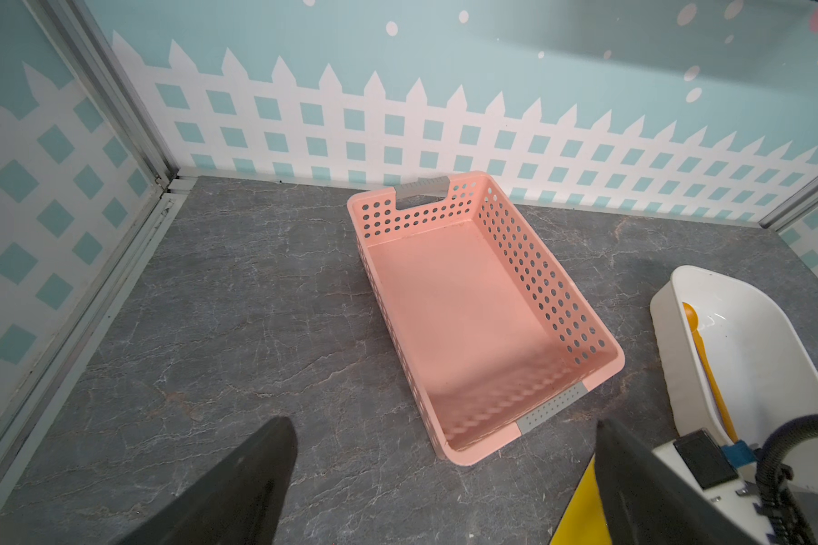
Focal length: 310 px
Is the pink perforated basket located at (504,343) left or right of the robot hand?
Right

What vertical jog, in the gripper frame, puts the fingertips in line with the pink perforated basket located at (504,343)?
Down: 17.0cm

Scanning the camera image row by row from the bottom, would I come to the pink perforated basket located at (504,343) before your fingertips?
No

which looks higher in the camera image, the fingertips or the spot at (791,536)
The fingertips

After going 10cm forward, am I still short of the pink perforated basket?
Yes

